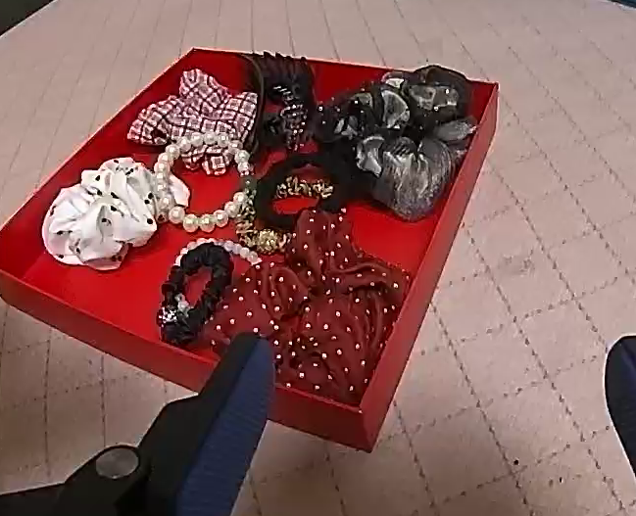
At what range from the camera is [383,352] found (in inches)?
9.19

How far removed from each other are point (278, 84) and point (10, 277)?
0.211 meters

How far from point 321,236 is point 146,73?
306mm

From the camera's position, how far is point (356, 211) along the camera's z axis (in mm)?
332

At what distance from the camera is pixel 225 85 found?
1.439 feet

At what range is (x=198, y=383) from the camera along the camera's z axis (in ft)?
0.851

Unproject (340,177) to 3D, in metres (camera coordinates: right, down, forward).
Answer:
(0.012, -0.044, 0.327)

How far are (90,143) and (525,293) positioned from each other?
278 mm

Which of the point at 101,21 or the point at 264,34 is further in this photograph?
the point at 101,21

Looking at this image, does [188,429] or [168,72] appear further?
[168,72]

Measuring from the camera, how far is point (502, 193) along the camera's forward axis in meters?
0.329

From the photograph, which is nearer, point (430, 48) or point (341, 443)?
point (341, 443)

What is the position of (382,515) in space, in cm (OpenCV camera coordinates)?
(2.1, 10.0, 21.7)

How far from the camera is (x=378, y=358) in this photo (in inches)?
9.60

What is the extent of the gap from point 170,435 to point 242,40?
47.6 centimetres

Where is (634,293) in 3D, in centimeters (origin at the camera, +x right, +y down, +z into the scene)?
(15.4, 2.1, 26.6)

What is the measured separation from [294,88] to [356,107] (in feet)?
0.215

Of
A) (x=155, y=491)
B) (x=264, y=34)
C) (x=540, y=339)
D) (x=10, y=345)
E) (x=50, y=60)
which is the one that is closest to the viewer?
(x=155, y=491)

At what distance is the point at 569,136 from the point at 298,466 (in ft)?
0.859

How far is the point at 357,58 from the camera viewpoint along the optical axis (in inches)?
17.96

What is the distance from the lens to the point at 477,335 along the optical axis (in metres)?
0.270

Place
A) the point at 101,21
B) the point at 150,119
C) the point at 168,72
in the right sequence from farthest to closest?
the point at 101,21
the point at 168,72
the point at 150,119

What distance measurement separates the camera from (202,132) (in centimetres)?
36.7
